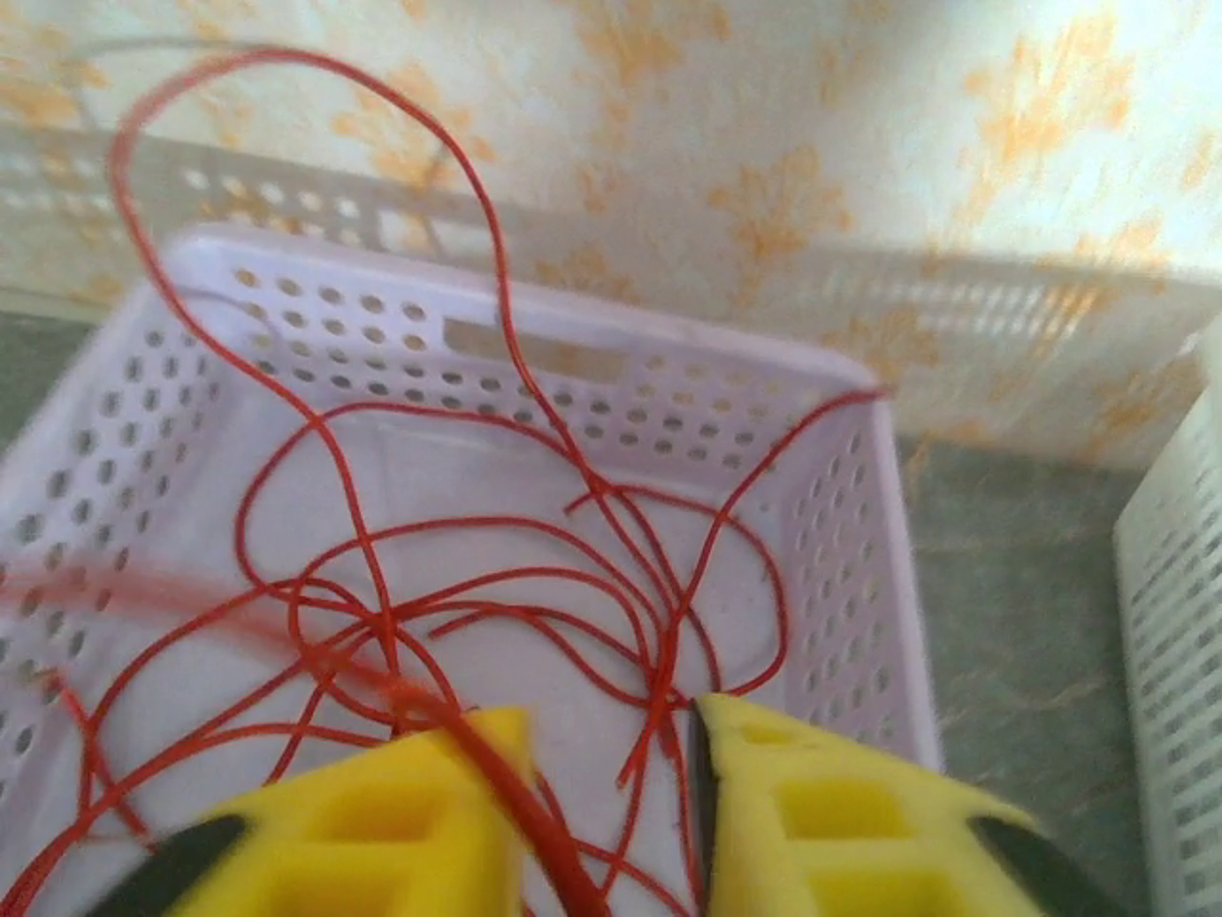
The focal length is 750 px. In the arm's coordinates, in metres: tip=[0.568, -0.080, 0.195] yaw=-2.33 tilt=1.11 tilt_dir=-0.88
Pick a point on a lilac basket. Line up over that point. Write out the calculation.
Lilac basket: at (841, 574)
Where the gripper would land: (493, 902)
Gap right in the image ≈ 0.107 m
Gap up in the image ≈ 0.096 m
Image right, in the arm's axes = (cos(yaw), sin(yaw)) = (cos(-2.33), sin(-2.33)) = (-0.688, -0.725)
Image up, in the arm's axes = (-sin(yaw), cos(yaw)) = (0.725, -0.688)
Move = gap right × image right + gap up × image up = 0.107 × (-0.688, -0.725) + 0.096 × (0.725, -0.688) = (-0.004, -0.144) m
New position = tip + move = (0.568, -0.080) + (-0.004, -0.144) = (0.564, -0.224) m
Distance to move = √((-0.004)² + (-0.144)²) = 0.144 m
Lined up to begin with (within 0.02 m)? 0.144 ≥ 0.02, so no
